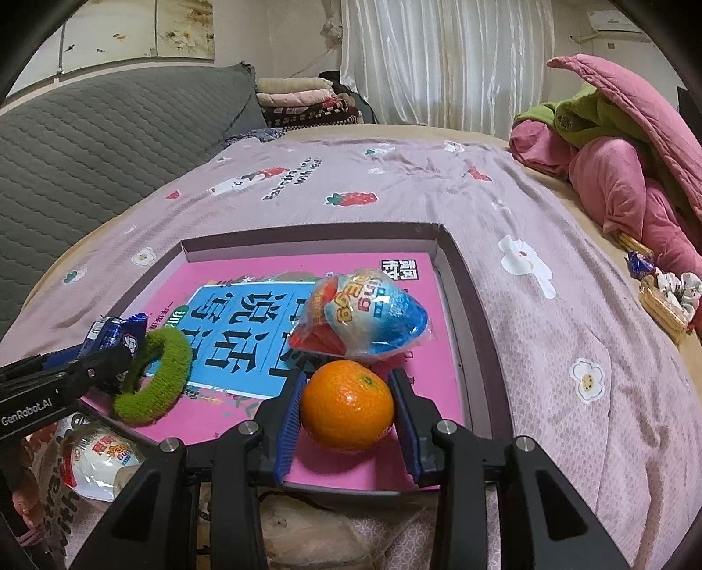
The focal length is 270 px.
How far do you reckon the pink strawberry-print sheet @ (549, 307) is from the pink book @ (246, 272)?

Around 28.3 cm.

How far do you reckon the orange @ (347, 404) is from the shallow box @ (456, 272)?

Around 14.4 cm.

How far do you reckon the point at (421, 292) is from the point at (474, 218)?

Around 18.6 cm.

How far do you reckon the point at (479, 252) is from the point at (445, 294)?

Around 9.2 cm.

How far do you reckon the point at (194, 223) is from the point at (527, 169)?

Around 81.1 cm.

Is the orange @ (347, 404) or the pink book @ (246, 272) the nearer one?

Going with the orange.

